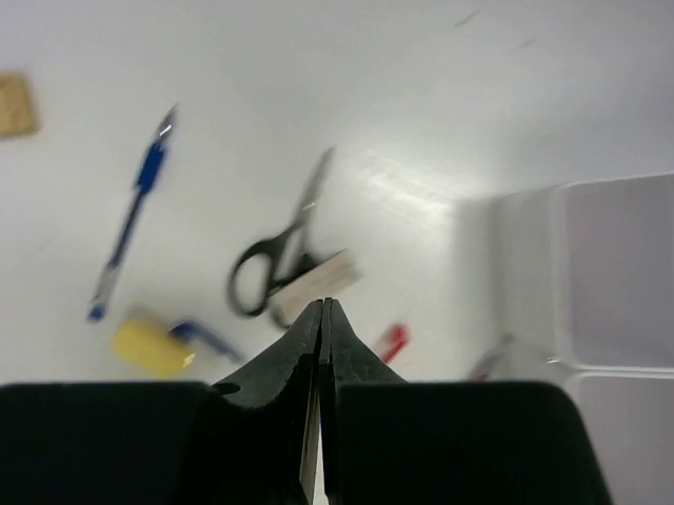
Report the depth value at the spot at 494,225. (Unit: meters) Approx. 0.272m.
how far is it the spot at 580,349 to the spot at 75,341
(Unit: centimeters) Approx. 29.3cm.
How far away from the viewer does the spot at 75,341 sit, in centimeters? Approx. 25.2cm.
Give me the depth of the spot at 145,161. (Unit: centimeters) Approx. 24.9cm.
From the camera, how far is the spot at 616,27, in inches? Approx. 11.0in.
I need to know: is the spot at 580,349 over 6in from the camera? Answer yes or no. Yes.
